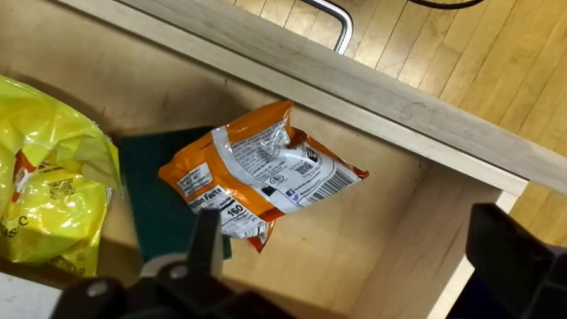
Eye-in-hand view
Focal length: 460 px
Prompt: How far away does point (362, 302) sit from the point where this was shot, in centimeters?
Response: 40.2 centimeters or so.

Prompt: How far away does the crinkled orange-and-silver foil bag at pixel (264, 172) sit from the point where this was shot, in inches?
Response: Estimated at 11.5 inches.

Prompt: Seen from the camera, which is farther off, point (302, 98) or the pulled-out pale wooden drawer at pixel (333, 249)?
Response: Looks like the pulled-out pale wooden drawer at pixel (333, 249).

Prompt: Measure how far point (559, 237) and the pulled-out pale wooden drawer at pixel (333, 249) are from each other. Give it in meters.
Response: That's roughly 1.139 meters.

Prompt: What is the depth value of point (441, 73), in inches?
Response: Point (441, 73) sits about 43.6 inches away.

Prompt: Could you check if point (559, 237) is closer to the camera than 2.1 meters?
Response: Yes.

